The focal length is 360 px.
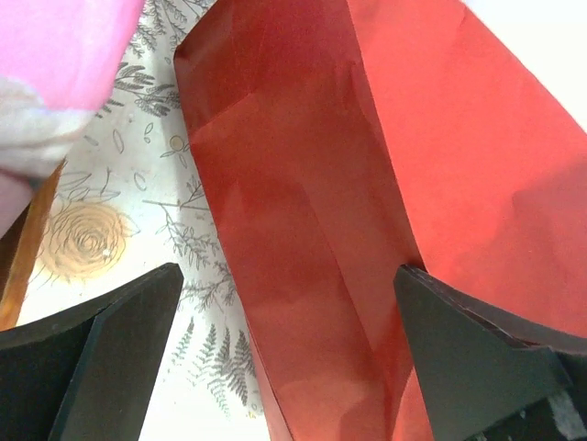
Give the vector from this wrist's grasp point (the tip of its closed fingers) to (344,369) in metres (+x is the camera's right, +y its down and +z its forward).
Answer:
(0.027, 0.050, 0.020)

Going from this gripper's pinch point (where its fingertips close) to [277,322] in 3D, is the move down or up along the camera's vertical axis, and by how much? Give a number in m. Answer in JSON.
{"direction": "down", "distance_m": 0.032}

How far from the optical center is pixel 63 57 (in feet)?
0.357

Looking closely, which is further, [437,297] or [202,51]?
[202,51]

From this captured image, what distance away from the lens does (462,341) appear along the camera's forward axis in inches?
3.61

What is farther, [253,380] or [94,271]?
[253,380]

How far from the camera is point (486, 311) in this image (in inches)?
3.65

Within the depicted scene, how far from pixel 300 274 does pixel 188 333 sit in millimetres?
110

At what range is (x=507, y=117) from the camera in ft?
0.602

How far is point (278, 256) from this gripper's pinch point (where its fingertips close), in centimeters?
3.2

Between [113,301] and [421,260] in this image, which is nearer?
[113,301]

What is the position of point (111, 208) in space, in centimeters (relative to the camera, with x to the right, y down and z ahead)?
(-10.3, -1.0, 19.8)

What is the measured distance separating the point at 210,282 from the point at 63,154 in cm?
14.2

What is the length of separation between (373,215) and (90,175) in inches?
5.90

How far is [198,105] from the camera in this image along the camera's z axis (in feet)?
0.628

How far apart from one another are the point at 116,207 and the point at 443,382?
0.598 feet

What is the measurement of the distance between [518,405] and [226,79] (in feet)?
0.550

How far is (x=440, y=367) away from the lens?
0.105m

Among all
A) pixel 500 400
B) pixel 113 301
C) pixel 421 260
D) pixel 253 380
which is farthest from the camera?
pixel 253 380

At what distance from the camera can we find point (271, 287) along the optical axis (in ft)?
0.613

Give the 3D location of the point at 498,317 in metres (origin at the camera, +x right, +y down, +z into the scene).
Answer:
(0.051, 0.023, 0.088)

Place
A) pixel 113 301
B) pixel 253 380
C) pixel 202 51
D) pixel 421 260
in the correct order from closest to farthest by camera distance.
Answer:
pixel 113 301 → pixel 421 260 → pixel 202 51 → pixel 253 380

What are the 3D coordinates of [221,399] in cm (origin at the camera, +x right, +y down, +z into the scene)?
(-5.5, 12.8, 26.2)

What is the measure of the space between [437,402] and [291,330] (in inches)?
3.46

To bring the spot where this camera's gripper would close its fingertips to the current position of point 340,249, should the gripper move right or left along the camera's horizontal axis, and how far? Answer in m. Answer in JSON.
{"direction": "right", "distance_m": 0.023}

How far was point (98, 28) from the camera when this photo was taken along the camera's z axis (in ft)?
0.369

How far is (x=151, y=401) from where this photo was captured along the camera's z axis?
224 millimetres
